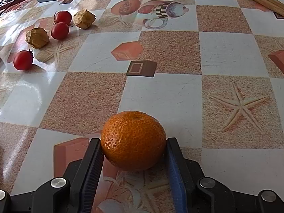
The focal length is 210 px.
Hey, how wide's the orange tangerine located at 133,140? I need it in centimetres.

3.6

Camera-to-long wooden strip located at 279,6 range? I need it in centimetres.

21.3

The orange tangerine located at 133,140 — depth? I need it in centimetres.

10.1

